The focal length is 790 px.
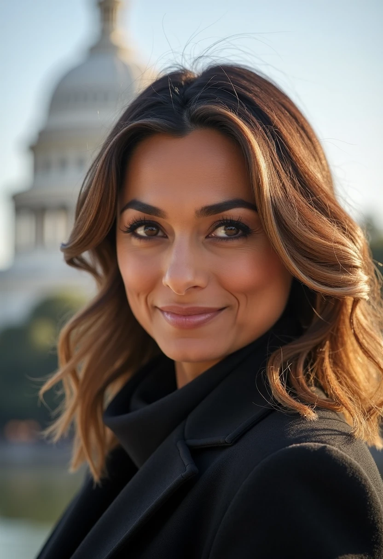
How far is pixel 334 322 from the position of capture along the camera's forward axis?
2.06 m

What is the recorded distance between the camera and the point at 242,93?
2035 millimetres

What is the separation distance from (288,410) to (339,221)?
58cm

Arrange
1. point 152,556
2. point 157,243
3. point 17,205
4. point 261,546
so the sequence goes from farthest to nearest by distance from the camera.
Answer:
point 17,205
point 157,243
point 152,556
point 261,546

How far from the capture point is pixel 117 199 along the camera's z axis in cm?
223

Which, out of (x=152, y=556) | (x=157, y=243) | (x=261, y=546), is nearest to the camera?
(x=261, y=546)

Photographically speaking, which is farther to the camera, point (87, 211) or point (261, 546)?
point (87, 211)

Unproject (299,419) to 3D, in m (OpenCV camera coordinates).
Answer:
(0.23, 0.30, 1.69)

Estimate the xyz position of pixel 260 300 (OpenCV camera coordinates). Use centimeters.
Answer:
(18, 5, 201)

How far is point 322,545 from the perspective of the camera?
1.43 metres

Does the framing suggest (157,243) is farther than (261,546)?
Yes

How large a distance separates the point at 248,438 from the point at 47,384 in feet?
4.23

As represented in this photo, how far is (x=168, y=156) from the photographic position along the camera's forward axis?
2.05m

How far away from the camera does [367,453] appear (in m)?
1.73

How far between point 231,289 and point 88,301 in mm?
892

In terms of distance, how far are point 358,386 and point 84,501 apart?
2.94 ft

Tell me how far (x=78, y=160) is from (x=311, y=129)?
1621 inches

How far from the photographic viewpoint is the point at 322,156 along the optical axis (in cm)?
213

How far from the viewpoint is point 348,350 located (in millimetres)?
2094

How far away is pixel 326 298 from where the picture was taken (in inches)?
82.2

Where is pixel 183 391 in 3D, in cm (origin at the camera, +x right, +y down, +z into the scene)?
(-2, 29, 203)

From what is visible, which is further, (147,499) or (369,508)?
(147,499)

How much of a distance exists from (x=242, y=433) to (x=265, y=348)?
34 cm
